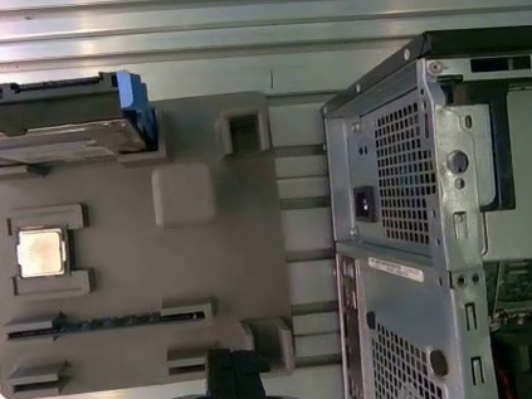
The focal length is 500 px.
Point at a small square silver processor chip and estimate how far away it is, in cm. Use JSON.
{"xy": [39, 252], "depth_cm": 35.2}
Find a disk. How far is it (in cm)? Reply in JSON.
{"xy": [15, 118], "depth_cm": 22.1}
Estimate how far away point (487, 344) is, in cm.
20.6
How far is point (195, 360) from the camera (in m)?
0.344
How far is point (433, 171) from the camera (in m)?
0.215
